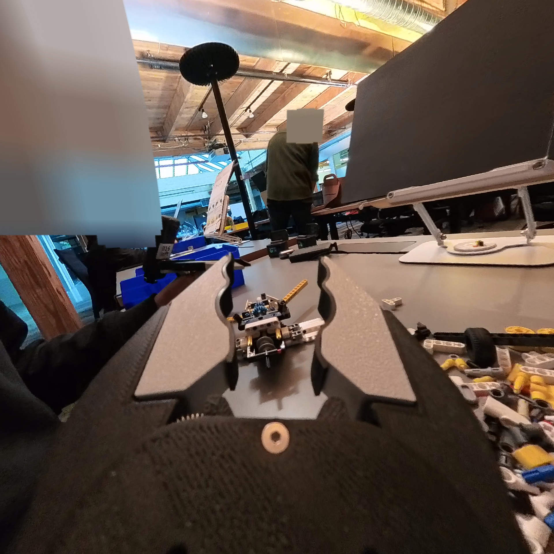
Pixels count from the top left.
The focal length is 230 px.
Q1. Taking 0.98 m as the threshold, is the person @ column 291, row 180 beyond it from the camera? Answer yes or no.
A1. yes

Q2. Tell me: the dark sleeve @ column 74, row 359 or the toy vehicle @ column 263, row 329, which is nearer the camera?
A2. the toy vehicle

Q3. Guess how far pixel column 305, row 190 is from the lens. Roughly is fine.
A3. 214 cm

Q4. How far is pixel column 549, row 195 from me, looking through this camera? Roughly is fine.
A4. 152 cm

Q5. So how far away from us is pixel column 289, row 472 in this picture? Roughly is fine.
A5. 4 cm

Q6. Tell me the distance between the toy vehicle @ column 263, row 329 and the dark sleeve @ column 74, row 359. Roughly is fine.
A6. 34 cm

